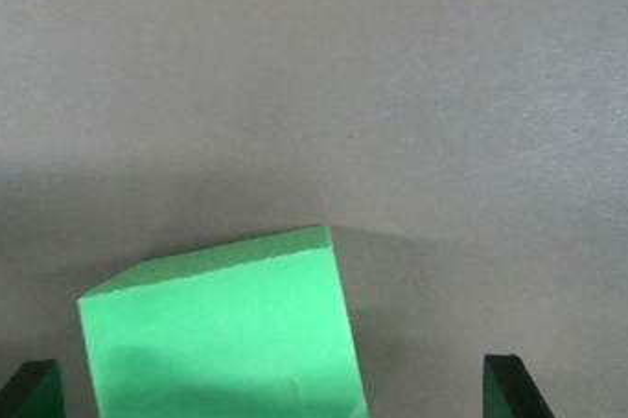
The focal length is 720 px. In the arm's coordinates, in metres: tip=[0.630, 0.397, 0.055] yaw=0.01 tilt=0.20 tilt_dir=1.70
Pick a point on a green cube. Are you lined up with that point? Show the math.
Green cube: pixel (220, 348)
Where the gripper would land: (274, 370)
Gap right in the image: about -0.011 m
Gap up in the image: about 0.008 m
Image right, in the arm's axes = (cos(yaw), sin(yaw)) = (cos(0.01), sin(0.01)) = (1.000, 0.010)
Image up, in the arm's axes = (-sin(yaw), cos(yaw)) = (-0.010, 1.000)
Move = gap right * image right + gap up * image up = -0.011 * (1.000, 0.010) + 0.008 * (-0.010, 1.000) = (-0.011, 0.008) m
New position = tip + move = (0.630, 0.397) + (-0.011, 0.008) = (0.619, 0.405) m
Distance to move = sqrt((-0.011)^2 + 0.008^2) = 0.014 m
Lined up (within 0.02 m)? 0.014 < 0.02, so yes
